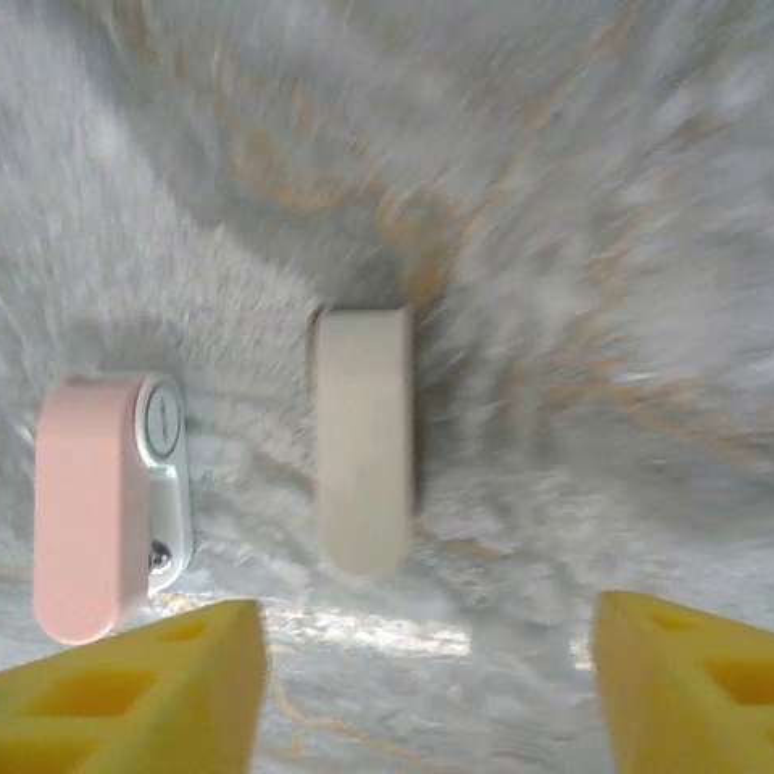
the stapler @ [112, 508] lateral side: left
fingertip plane to the stapler @ [112, 508] (cm): 5.6
